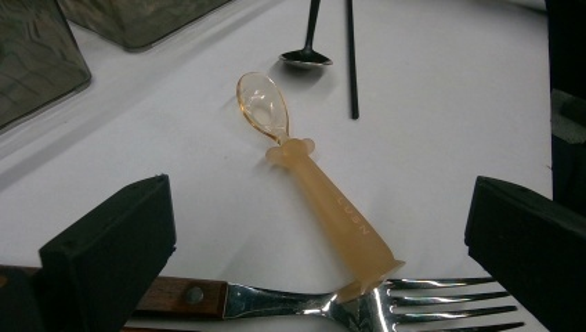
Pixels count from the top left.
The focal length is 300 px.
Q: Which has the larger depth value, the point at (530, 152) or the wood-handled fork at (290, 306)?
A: point at (530, 152)
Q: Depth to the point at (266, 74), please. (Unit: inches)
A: 8.0
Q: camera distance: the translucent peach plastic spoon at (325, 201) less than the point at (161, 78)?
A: Yes.
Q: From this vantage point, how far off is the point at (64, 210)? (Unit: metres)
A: 0.128
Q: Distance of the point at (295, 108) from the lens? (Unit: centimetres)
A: 18.5
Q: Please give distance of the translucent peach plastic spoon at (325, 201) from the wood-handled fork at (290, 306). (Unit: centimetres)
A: 4.4
